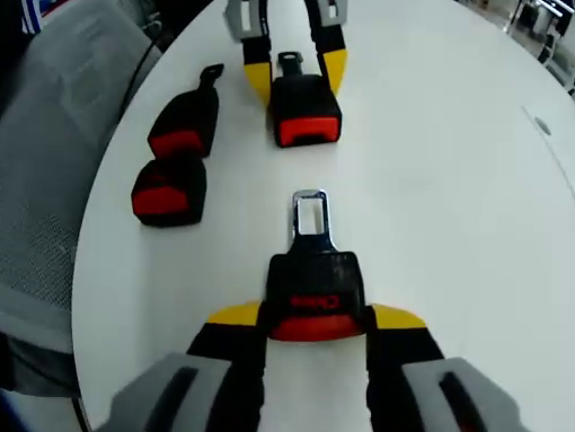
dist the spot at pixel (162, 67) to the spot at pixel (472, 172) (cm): 42
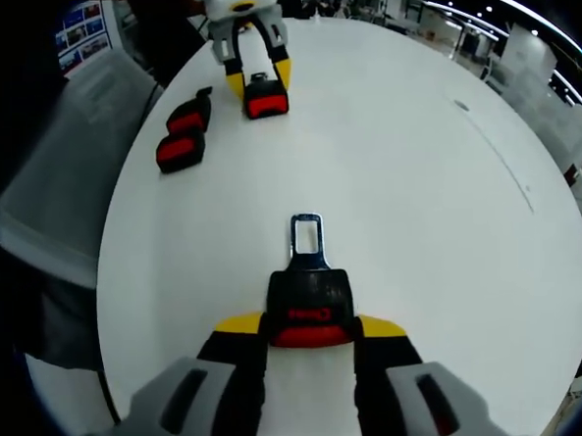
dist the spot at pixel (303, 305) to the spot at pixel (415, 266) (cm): 10
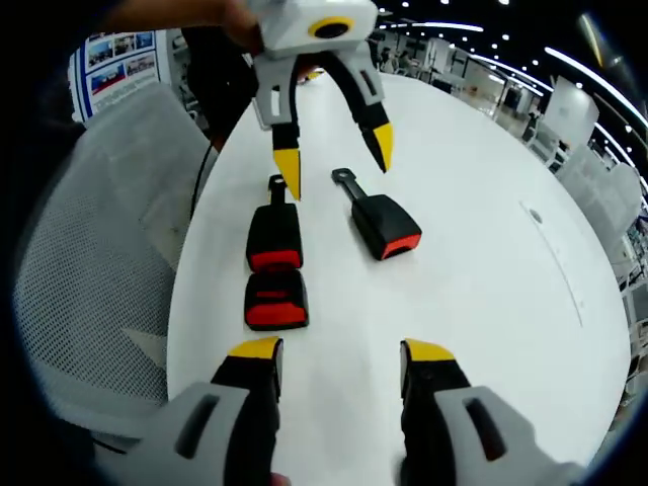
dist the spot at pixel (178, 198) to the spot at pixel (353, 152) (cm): 29
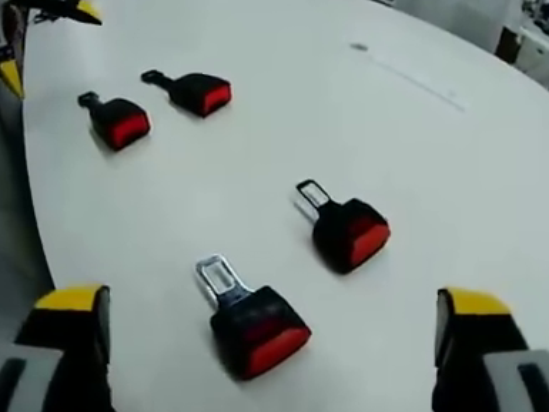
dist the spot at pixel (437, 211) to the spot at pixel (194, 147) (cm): 26
